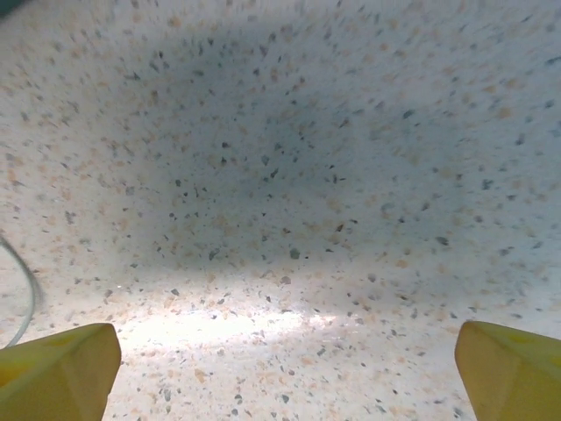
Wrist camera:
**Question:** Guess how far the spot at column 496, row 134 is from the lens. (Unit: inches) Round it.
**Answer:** 4 inches

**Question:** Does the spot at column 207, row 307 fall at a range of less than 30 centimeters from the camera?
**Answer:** yes

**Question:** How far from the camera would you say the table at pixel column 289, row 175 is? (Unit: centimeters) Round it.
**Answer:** 12 centimeters

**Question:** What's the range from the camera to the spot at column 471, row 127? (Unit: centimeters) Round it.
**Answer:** 11 centimeters

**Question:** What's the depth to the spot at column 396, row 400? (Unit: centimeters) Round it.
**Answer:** 13 centimeters

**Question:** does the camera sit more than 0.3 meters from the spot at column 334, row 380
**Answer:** no

